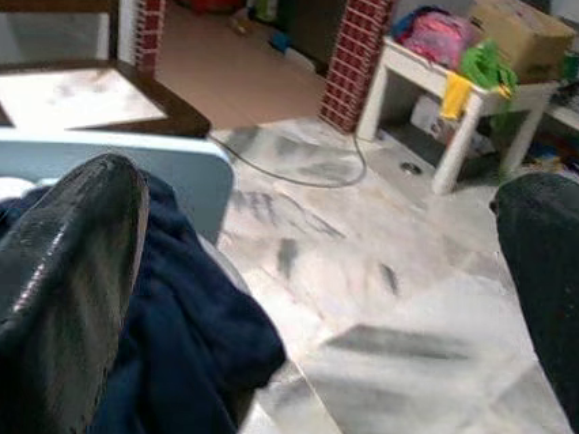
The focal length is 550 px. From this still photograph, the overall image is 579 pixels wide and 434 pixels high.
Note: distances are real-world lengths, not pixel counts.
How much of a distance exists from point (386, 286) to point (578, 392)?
1.445 metres

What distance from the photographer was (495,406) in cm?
125.7

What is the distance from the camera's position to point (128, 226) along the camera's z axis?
0.291ft

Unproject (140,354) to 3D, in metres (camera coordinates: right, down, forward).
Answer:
(-0.090, 0.082, 0.336)

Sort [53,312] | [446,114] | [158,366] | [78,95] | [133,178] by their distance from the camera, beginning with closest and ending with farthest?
[53,312]
[133,178]
[158,366]
[78,95]
[446,114]

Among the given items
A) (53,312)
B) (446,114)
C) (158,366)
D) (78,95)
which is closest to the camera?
(53,312)

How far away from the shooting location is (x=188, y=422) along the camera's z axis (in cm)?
34.2

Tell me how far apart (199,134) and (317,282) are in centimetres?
54.6

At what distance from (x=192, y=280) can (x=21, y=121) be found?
769 millimetres

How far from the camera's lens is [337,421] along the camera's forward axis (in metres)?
1.138

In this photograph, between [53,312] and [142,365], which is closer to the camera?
[53,312]

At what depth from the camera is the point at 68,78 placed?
116.8cm

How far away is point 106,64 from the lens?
126.4 centimetres

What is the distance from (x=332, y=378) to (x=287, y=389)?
0.356 ft

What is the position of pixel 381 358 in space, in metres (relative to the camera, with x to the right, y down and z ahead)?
(0.210, 0.323, 1.293)

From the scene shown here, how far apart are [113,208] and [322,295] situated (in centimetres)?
135.4

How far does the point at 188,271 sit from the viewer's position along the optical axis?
1.250 ft

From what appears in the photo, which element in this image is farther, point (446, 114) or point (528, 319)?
point (446, 114)

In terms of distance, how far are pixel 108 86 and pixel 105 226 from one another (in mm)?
1191

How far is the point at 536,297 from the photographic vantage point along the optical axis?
9.1cm

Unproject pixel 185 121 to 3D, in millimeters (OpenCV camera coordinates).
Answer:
(-212, -195, 1099)

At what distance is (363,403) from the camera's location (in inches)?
46.61

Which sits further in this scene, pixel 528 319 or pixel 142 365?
pixel 142 365
